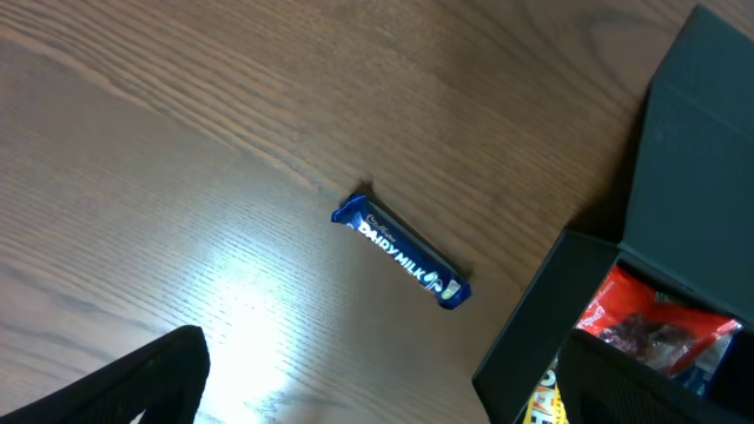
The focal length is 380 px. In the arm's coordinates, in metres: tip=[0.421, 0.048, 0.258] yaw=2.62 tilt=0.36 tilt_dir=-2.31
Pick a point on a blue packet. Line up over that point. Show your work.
Blue packet: at (359, 213)
Spot straight below the gripper: (355, 222)
Gap right in the picture ≈ 0.004 m
Gap up in the picture ≈ 0.008 m
Picture right, in the arm's axes = (cos(yaw), sin(yaw)) = (cos(2.62), sin(2.62)) = (-0.867, 0.498)
Picture up, in the arm's axes = (-sin(yaw), cos(yaw)) = (-0.498, -0.867)
Move = gap right · picture right + gap up · picture up = 0.004 · (-0.867, 0.498) + 0.008 · (-0.498, -0.867) = (-0.007, -0.005) m
Goal = tip + move = (0.421, 0.048) + (-0.007, -0.005) = (0.414, 0.043) m
Length of the move = √((-0.007)² + (-0.005)²) = 0.009 m
Lined up to begin with (within 0.02 m)? 0.009 < 0.02, so yes
